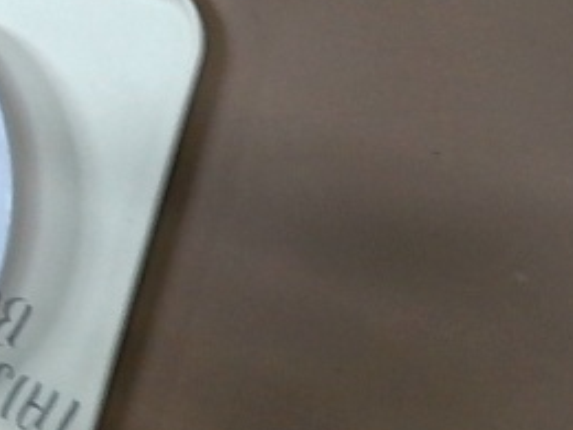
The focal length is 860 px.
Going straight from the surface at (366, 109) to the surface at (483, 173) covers 5.9 cm.
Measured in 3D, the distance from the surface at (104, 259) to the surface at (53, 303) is 4.1 cm.
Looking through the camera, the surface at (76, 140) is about 44.0 cm away.
